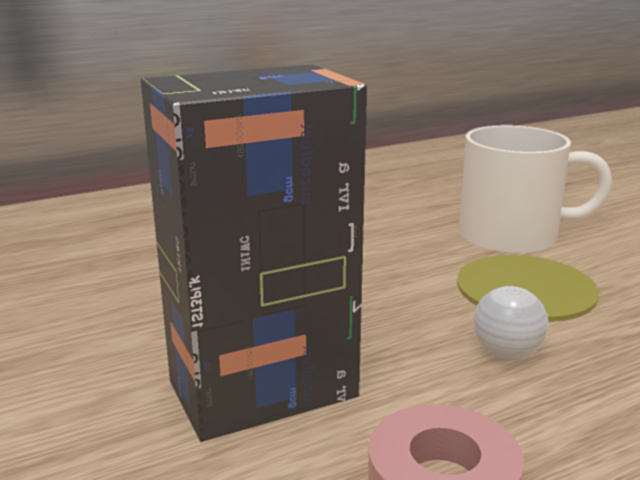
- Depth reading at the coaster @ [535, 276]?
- 0.525 meters
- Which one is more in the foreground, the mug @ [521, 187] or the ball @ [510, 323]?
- The ball
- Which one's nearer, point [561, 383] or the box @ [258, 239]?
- The box @ [258, 239]
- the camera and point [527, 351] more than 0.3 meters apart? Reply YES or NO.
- YES
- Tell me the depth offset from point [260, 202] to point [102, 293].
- 0.182 meters
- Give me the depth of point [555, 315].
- 0.473 meters
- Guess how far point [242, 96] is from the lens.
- 0.307 meters
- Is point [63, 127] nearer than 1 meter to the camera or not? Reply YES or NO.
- YES
